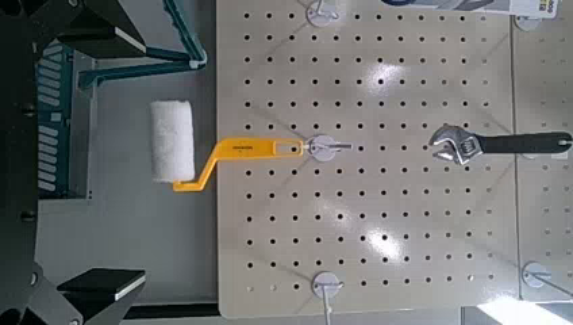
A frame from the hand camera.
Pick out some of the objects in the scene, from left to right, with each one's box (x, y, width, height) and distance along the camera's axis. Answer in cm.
- beige pegboard: [218, 0, 301, 318], 38.1 cm
- metal pegboard hook: [312, 272, 31, 53], 37.1 cm
- adjustable wrench: [430, 125, 143, 40], 29.5 cm
- metal pegboard hook: [514, 16, 29, 16], 39.3 cm
- beige pegboard: [515, 1, 58, 300], 39.5 cm
- metal pegboard hook: [522, 261, 51, 38], 39.1 cm

